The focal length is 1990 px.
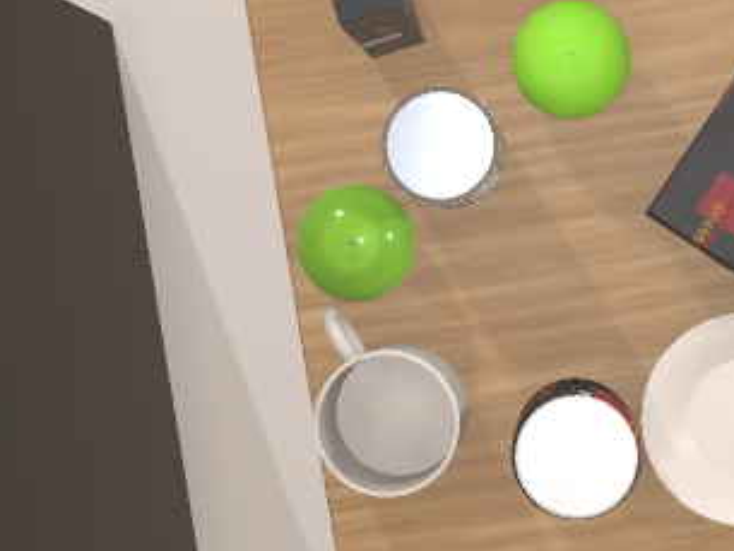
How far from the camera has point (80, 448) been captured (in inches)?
65.84

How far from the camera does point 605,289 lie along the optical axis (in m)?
1.32

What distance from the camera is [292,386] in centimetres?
205.2

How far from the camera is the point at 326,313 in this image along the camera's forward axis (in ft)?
4.17

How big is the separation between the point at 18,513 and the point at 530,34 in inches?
20.70

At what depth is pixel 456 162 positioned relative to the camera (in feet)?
4.01

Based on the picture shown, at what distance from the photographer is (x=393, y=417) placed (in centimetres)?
133.5

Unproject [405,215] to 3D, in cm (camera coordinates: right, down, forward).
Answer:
(2.5, -3.9, 129.3)

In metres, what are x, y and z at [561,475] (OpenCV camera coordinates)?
(0.117, 0.120, 1.192)

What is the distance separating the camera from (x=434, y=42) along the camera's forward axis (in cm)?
133.4

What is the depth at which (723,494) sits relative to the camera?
1.31m

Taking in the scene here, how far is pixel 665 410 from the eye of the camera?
1309mm

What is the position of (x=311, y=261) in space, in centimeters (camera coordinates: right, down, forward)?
(-3.5, -0.9, 128.2)
